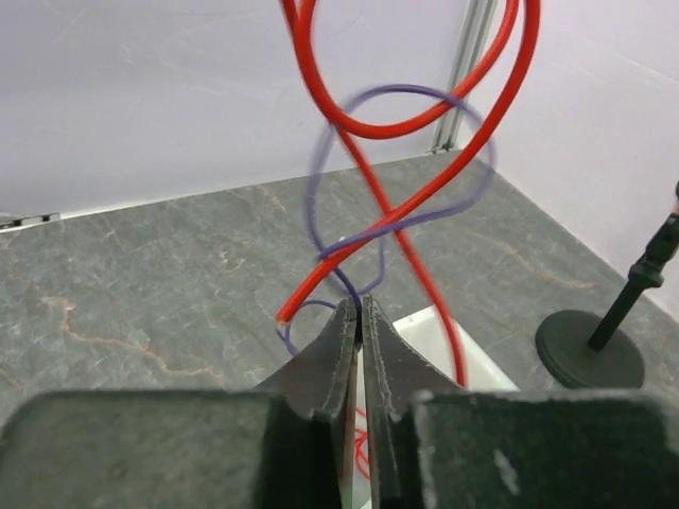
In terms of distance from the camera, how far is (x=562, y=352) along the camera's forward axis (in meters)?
0.473

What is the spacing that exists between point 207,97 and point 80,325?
34.0 centimetres

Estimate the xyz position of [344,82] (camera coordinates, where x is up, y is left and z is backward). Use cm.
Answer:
(26.5, -0.8, -70.5)

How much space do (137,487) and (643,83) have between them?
2.179 feet

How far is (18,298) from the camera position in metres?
0.478

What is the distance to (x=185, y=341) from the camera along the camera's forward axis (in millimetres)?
458

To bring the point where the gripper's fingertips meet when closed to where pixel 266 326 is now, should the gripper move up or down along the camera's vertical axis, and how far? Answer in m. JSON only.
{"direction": "down", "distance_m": 0.057}

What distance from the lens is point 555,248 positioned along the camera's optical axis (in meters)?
0.630

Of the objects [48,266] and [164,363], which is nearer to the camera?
[164,363]

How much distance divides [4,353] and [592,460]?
1.701 ft

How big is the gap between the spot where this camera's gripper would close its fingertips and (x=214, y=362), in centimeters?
33.1

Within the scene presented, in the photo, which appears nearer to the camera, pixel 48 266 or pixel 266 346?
pixel 266 346

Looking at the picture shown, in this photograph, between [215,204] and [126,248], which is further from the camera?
[215,204]

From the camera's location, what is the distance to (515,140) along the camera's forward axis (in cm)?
72.4

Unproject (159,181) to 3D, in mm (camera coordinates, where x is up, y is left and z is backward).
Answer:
(106, 262, -683)

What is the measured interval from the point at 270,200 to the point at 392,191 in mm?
184

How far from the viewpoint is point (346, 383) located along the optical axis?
0.274 ft

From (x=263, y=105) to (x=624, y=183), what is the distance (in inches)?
19.98

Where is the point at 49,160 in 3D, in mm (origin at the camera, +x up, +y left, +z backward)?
(120, 369, -600)

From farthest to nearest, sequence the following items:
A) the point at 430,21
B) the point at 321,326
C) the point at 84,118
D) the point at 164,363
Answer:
the point at 430,21
the point at 84,118
the point at 321,326
the point at 164,363

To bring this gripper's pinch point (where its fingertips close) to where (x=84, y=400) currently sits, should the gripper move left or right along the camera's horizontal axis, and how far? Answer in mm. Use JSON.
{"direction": "left", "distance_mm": 26}

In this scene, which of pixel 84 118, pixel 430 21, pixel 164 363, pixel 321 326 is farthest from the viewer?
pixel 430 21

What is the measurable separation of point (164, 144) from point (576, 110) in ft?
1.884

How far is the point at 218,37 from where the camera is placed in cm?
58.8

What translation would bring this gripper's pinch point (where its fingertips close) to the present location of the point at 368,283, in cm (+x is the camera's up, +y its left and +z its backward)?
(-1.7, -2.9, -39.3)

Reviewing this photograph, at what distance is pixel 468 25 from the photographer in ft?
2.369

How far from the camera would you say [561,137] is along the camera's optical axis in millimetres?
645
